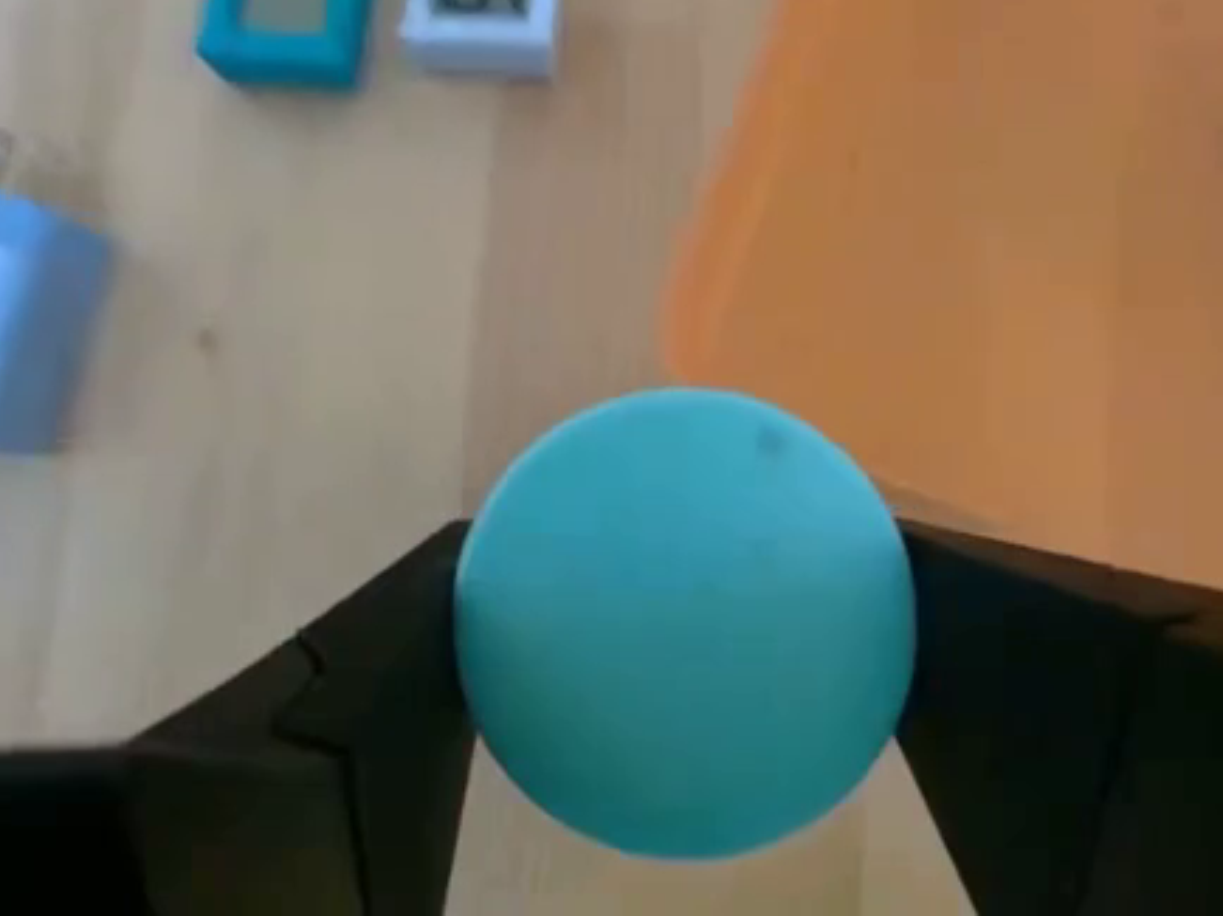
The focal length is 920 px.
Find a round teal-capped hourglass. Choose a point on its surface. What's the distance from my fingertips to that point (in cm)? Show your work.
Where the fingertips would meet: at (679, 563), depth ≈ 10.9 cm
Round teal-capped hourglass: at (688, 618), depth ≈ 8.3 cm
Ahead = object depth − fingertip depth = 8.3 − 10.9 = -2.6 cm
Right of the fingertips ≈ -0.2 cm
Down from the fingertips ≈ 0.1 cm
Straight-line distance = √(ahead² + right² + down²) = √((-2.6)² + (-0.2)² + 0.1²) = 2.6 cm
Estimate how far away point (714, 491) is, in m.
0.085
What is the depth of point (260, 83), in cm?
21.6
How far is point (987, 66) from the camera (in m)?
0.210
